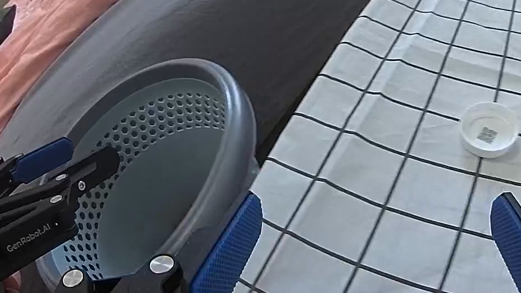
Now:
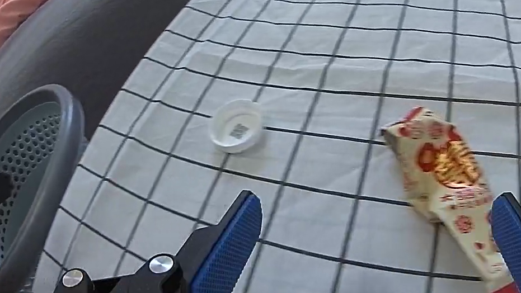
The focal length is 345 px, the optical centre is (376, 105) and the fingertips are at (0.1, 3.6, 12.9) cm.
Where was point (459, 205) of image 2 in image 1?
out of view
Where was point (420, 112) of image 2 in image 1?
out of view
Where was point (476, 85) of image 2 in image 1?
out of view
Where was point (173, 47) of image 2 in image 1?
[376, 35]
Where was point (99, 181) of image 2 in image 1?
[308, 181]
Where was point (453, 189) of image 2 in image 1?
out of view
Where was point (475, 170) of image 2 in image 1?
out of view
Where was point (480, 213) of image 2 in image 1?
out of view
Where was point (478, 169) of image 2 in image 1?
out of view
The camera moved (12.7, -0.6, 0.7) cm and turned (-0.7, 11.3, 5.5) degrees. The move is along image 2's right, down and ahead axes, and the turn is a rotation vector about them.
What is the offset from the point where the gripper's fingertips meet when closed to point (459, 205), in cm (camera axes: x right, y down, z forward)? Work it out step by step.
In image 1: out of view, so can't triangulate
Depth by eye ≈ 16.1 cm
Right of the camera ≈ 4.1 cm
Down from the camera ≈ 4.9 cm
From the fingertips = (right, down, depth) - fingertips = (4.1, 4.9, 16.1) - (0.1, 3.6, 12.9) = (4.0, 1.3, 3.2) cm
Between the fingers? no
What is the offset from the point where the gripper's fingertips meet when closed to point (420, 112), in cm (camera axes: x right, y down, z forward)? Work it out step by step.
In image 1: out of view, so can't triangulate
Depth by eye ≈ 21.1 cm
Right of the camera = (x - centre x) × depth / focal length = (420 - 376) × 21.1 / 345 = 2.7 cm
Down from the camera = (y - centre y) × depth / focal length = (112 - 105) × 21.1 / 345 = 0.4 cm
From the fingertips = (right, down, depth) - fingertips = (2.7, 0.4, 21.1) - (0.1, 3.6, 12.9) = (2.6, -3.2, 8.2) cm
Between the fingers? no
